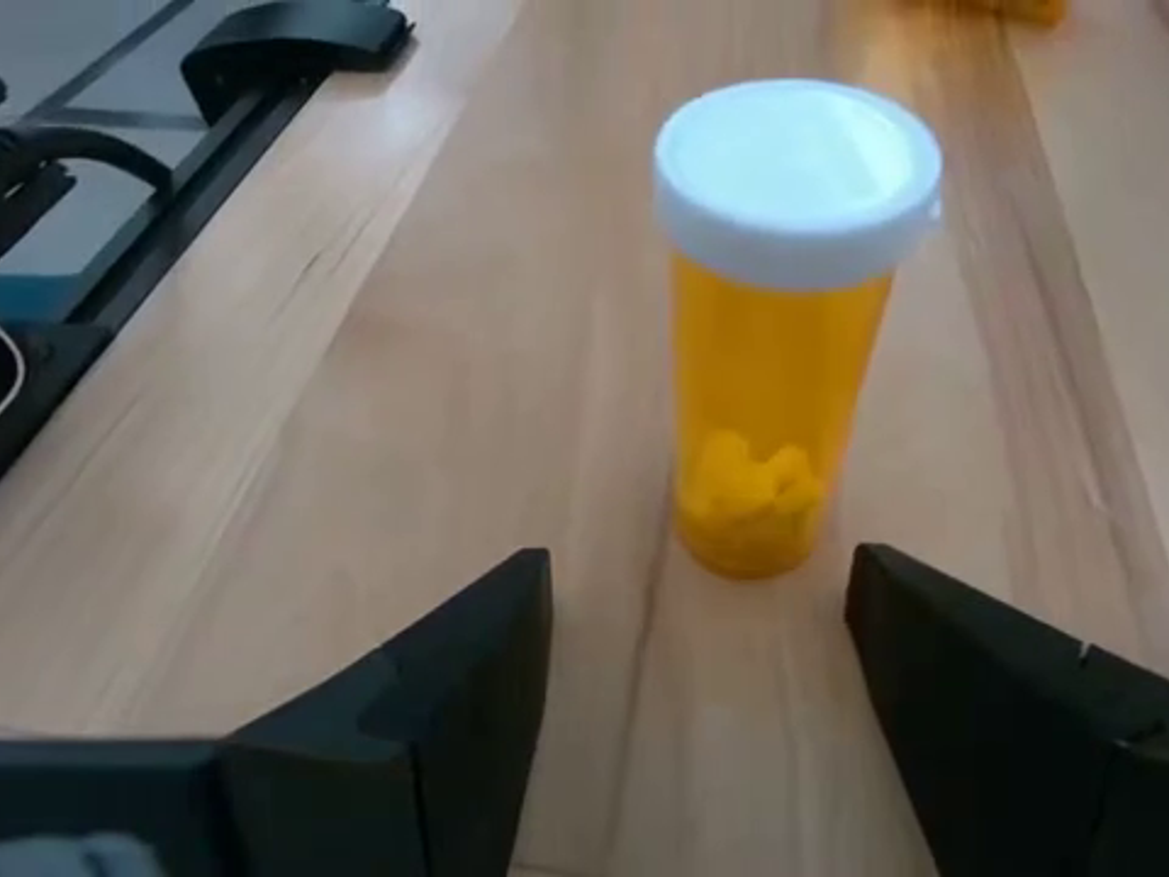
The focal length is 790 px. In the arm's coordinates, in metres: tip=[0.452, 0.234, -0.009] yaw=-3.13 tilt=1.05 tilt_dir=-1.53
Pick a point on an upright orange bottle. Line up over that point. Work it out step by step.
Upright orange bottle: pixel (790, 330)
Spot straight below the gripper: (702, 576)
Error right in the picture ≈ 0.007 m
Error up in the picture ≈ -0.004 m
Picture right, in the arm's axes = (cos(yaw), sin(yaw)) = (cos(-3.13), sin(-3.13)) = (-1.000, -0.012)
Picture up, in the arm's axes = (-sin(yaw), cos(yaw)) = (0.012, -1.000)
Move = error right × picture right + error up × picture up = 0.007 × (-1.000, -0.012) + (-0.004) × (0.012, -1.000) = (-0.007, 0.004) m
Goal = tip + move = (0.452, 0.234) + (-0.007, 0.004) = (0.445, 0.238) m
Length of the move = √((-0.007)² + 0.004²) = 0.008 m
Already lined up (within 0.02 m)? 0.008 < 0.02, so yes
